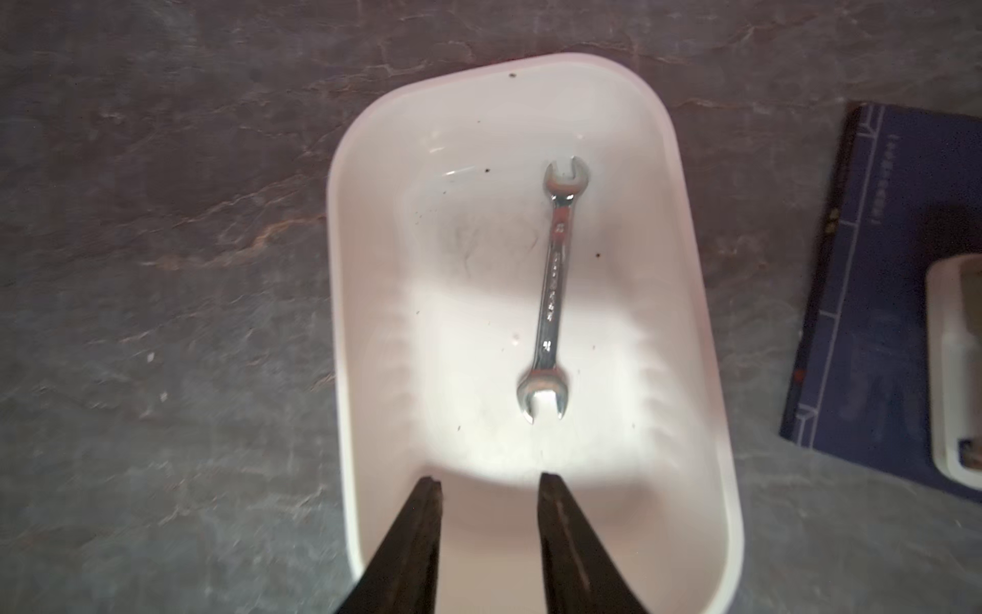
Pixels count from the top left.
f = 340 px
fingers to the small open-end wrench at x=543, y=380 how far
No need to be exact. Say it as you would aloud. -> twelve centimetres
